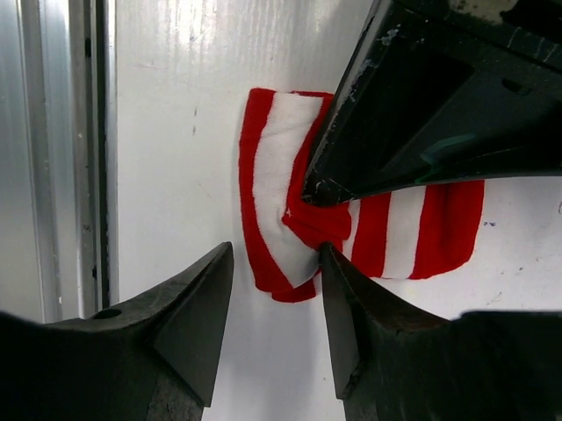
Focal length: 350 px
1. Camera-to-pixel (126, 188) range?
about 15.7 cm
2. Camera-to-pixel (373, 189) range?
about 12.7 cm
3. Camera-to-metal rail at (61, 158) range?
about 15.0 cm
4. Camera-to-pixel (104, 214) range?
about 16.1 cm
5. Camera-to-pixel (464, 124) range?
about 9.9 cm
